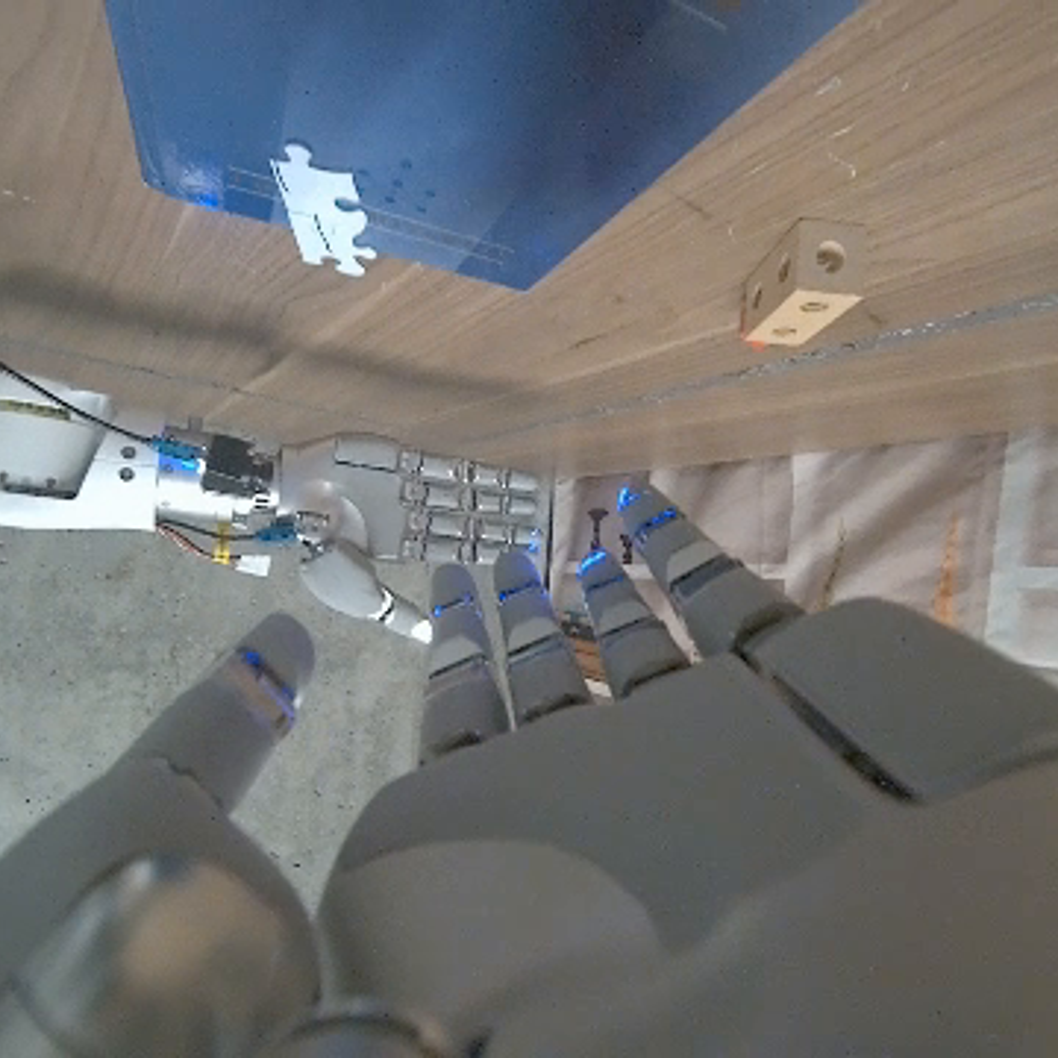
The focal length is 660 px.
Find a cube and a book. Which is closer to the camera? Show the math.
Cube: at (806, 289), depth ~ 27.8 cm
Book: at (465, 107), depth ~ 19.9 cm
Depths: 19.9 < 27.8
Closer to the camera: book
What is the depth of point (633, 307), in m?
0.384
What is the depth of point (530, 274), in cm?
30.3
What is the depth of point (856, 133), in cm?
22.7
